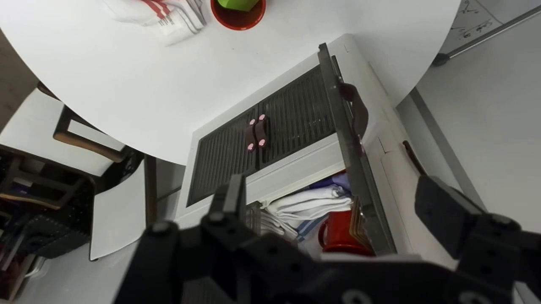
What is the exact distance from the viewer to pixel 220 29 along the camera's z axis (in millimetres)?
679

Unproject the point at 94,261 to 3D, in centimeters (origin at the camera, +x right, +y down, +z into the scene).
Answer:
(-88.5, 54.9, 155.6)

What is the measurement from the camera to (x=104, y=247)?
4.744ft

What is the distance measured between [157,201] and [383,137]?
1236 millimetres

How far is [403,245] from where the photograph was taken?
0.345 metres

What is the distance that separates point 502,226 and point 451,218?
0.020 metres

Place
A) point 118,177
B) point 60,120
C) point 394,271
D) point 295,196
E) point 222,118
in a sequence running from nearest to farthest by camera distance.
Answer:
point 394,271, point 295,196, point 222,118, point 60,120, point 118,177

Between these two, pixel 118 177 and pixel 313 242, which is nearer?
pixel 313 242

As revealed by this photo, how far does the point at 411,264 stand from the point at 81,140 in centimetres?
129.8

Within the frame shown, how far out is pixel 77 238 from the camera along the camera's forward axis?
1685 millimetres

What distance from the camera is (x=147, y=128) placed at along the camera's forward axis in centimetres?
88.9

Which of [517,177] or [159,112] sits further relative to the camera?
[159,112]

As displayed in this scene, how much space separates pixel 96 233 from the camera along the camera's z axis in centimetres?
154.5

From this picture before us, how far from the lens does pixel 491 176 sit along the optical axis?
2.059 ft

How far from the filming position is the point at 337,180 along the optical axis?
1.591 feet

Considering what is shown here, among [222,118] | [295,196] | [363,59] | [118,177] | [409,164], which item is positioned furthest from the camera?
[118,177]

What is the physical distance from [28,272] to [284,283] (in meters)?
2.632

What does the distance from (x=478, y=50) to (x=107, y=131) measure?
3.429ft

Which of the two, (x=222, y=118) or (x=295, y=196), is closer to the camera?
(x=295, y=196)

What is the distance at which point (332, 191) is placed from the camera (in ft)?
1.581

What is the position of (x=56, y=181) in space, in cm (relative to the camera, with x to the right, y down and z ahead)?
(-113.8, 15.4, 164.6)

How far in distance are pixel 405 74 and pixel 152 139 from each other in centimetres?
72.4

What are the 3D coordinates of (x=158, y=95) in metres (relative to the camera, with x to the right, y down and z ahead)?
(-0.294, -0.150, 0.806)
